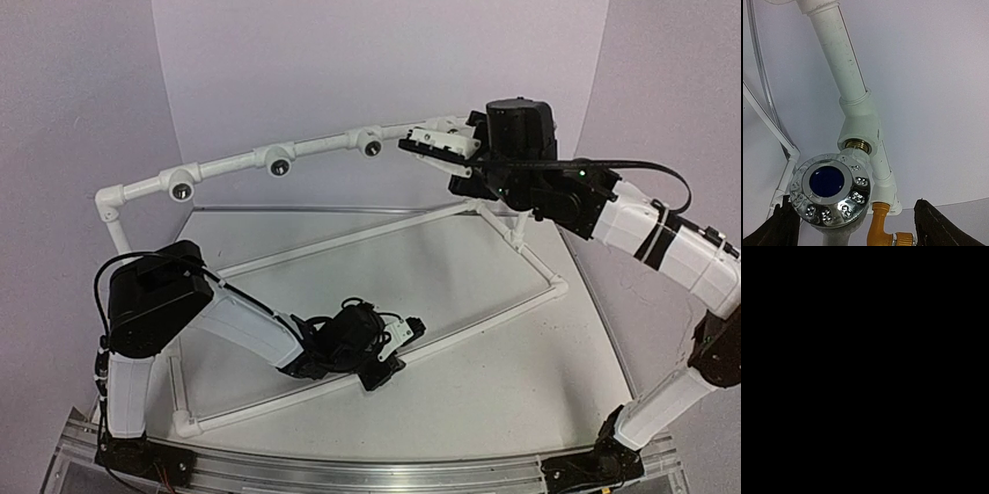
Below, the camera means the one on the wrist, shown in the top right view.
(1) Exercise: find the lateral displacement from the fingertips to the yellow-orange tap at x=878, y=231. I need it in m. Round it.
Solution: Right by 0.03 m.
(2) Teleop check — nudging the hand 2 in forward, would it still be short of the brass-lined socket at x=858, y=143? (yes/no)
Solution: Yes.
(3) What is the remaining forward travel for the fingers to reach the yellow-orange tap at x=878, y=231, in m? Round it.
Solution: 0.07 m.
